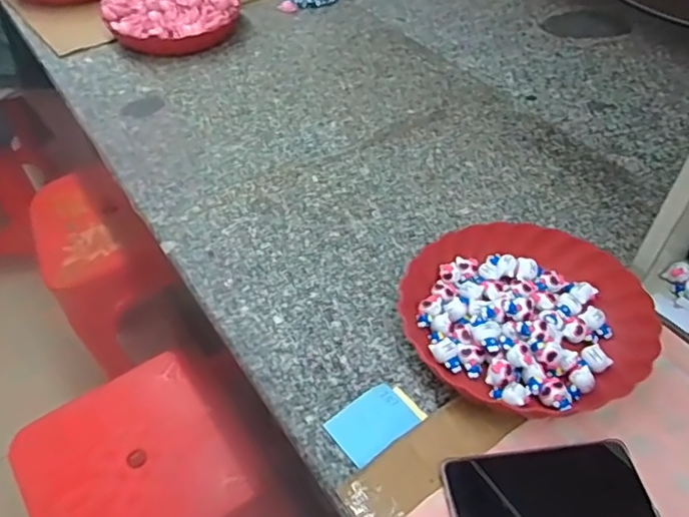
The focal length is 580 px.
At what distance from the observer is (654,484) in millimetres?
484

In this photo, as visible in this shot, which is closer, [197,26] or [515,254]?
[515,254]

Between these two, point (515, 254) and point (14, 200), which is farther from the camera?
point (14, 200)

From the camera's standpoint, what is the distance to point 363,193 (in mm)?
789

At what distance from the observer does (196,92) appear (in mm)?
966

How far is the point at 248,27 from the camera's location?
1.148m

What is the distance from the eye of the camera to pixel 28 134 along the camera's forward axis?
170.4 centimetres

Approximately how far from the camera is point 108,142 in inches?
33.91

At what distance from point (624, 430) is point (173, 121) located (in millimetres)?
741

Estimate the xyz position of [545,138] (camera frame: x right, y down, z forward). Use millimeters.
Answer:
(302, -180, 875)

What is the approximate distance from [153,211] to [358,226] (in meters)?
0.271

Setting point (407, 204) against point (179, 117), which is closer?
point (407, 204)

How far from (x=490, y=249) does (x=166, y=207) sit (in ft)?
1.368

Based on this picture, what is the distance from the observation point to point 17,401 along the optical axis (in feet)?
4.428

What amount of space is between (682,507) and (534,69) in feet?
2.533

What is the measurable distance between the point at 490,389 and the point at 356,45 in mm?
766

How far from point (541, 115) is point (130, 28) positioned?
2.357ft

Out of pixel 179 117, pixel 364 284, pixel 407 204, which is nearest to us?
pixel 364 284

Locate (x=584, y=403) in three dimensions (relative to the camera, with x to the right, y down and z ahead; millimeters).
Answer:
(221, 134, 537)

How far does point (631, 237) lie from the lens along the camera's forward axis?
716mm

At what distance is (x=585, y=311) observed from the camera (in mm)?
606

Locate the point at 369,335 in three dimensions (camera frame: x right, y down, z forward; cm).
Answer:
(2.6, 8.1, 61.9)

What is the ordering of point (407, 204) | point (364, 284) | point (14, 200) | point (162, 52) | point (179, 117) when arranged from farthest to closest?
1. point (14, 200)
2. point (162, 52)
3. point (179, 117)
4. point (407, 204)
5. point (364, 284)
